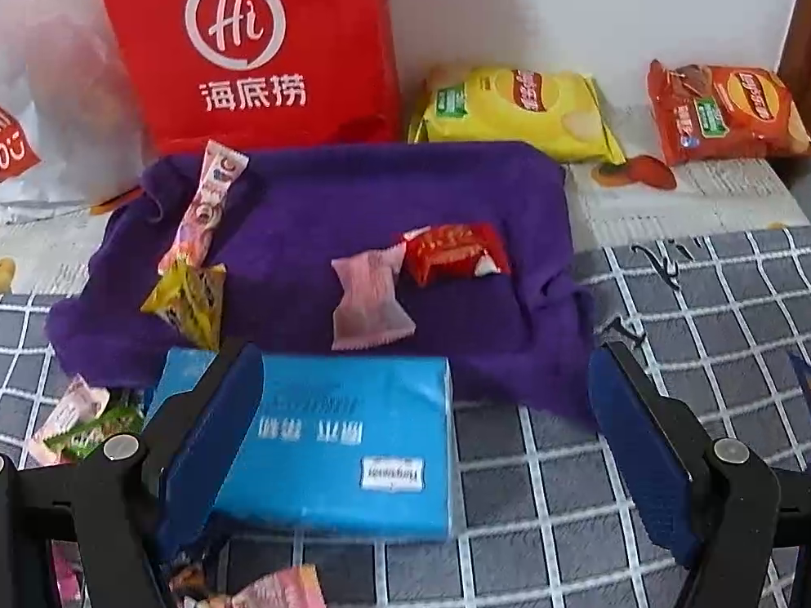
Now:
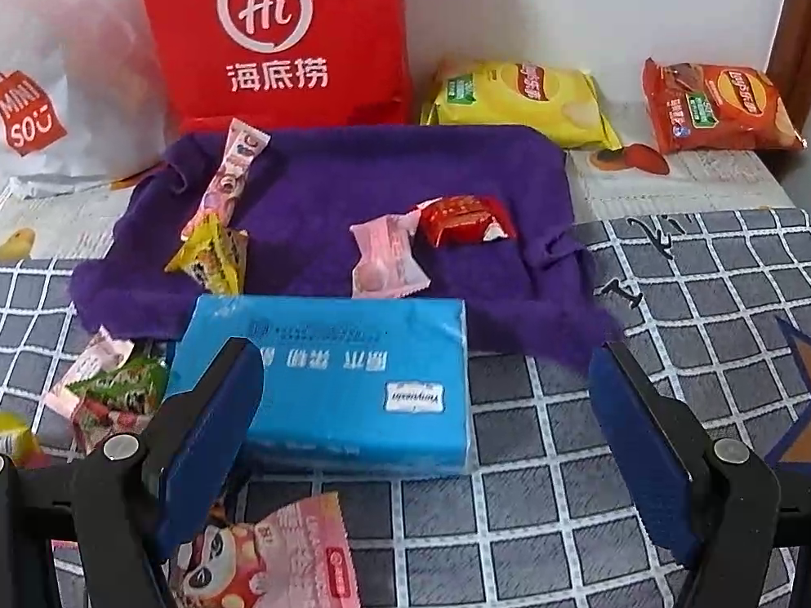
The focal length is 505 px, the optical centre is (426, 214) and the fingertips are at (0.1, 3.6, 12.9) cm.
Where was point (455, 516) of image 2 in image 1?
[441, 580]
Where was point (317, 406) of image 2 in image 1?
[291, 479]
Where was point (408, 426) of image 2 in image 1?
[386, 504]
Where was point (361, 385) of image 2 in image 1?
[335, 459]
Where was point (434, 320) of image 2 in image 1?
[415, 384]
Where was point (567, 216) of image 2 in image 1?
[565, 250]
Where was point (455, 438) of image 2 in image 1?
[436, 518]
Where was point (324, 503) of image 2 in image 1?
[303, 573]
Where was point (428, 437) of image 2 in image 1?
[407, 515]
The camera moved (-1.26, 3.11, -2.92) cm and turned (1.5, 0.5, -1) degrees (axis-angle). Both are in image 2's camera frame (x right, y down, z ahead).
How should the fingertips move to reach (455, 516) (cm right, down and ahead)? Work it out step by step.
Match in image 1: (441, 580)
Lens distortion: too large to triangulate
Depth ≈ 22.4 cm
Right of the camera ≈ 1.5 cm
Down from the camera ≈ 15.5 cm
From the fingertips = (right, down, depth) - fingertips = (1.5, 15.5, 22.4) - (0.1, 3.6, 12.9) = (1.4, 11.9, 9.5) cm
Between the fingers? no
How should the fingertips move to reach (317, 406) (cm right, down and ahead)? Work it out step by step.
Match in image 1: (291, 479)
Lens distortion: too large to triangulate
Depth ≈ 21.7 cm
Right of the camera ≈ -5.0 cm
Down from the camera ≈ 8.9 cm
From the fingertips = (right, down, depth) - fingertips = (-5.0, 8.9, 21.7) - (0.1, 3.6, 12.9) = (-5.1, 5.3, 8.8) cm
Between the fingers? no
